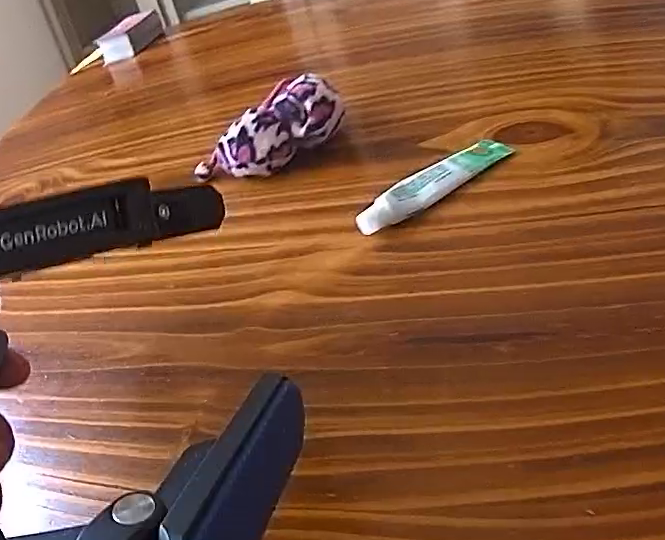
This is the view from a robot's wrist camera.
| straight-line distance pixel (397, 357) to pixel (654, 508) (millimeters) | 118 |
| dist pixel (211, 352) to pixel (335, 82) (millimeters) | 277 |
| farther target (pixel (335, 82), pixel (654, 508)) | pixel (335, 82) |
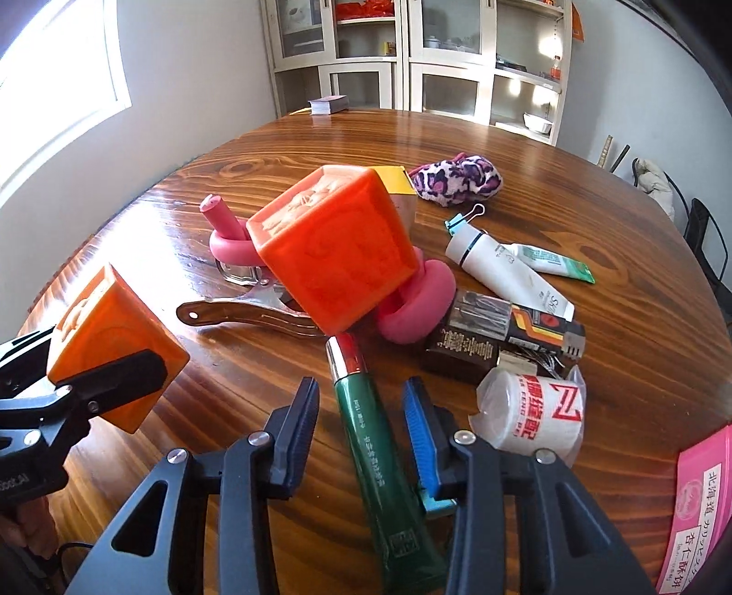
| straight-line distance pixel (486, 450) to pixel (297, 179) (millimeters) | 315 |
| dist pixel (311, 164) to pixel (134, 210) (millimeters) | 297 |
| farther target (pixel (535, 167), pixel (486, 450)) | pixel (535, 167) |
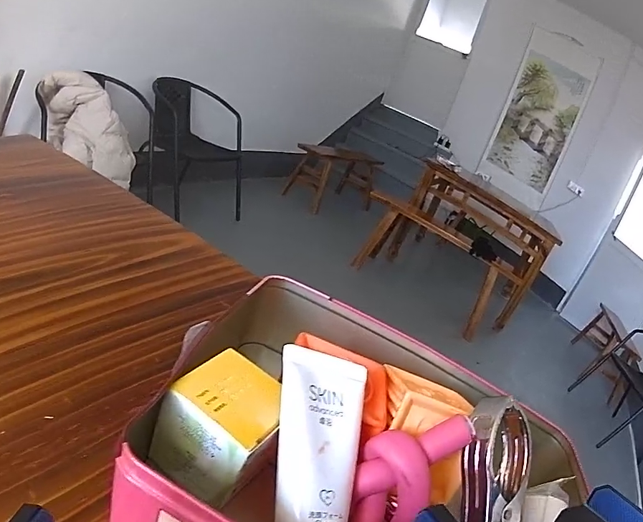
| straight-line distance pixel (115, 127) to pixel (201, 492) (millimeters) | 1762 |
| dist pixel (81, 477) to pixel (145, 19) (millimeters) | 2389 |
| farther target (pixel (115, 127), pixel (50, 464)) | pixel (115, 127) |
